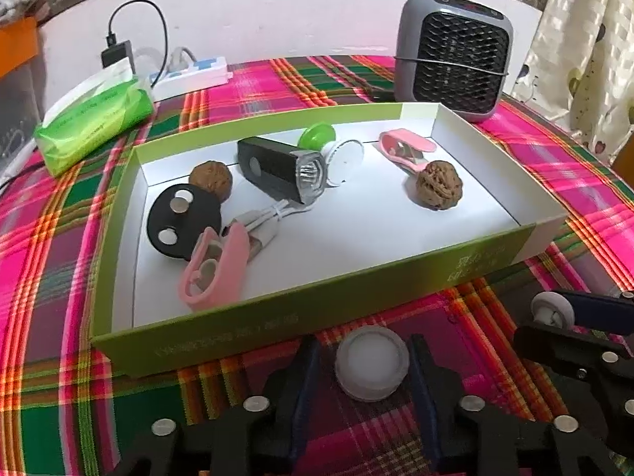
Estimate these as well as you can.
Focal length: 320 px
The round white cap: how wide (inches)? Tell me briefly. Approximately 1.2 inches.
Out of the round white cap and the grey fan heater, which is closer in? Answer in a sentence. The closer one is the round white cap.
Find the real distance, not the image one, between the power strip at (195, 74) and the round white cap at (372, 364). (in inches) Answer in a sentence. My estimate is 15.6 inches.
